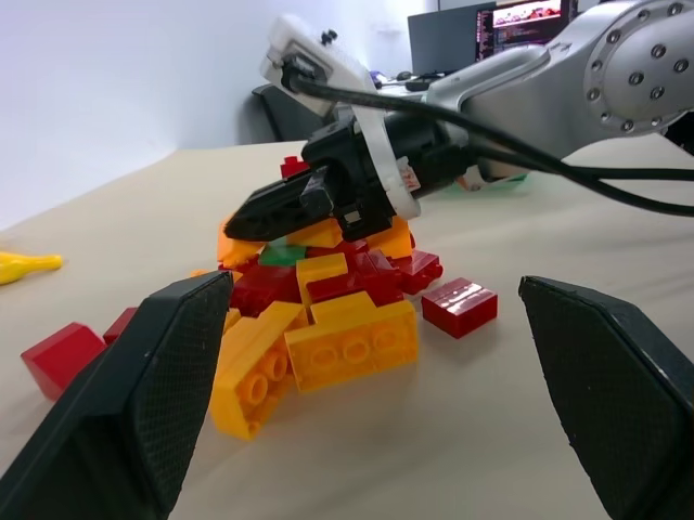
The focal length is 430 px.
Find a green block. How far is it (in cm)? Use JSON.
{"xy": [275, 255], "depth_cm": 25.6}
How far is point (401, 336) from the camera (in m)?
0.204
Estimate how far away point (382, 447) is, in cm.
17.5
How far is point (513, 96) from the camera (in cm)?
19.1
